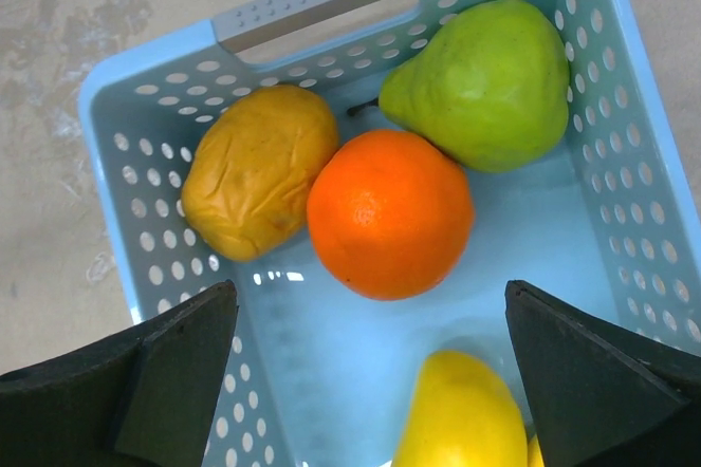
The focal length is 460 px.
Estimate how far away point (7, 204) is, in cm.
28.4
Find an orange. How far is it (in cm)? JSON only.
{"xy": [390, 215], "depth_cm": 17.9}
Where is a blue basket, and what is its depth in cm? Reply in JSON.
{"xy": [650, 203], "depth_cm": 16.8}
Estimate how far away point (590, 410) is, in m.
0.091
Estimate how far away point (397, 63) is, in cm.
23.8
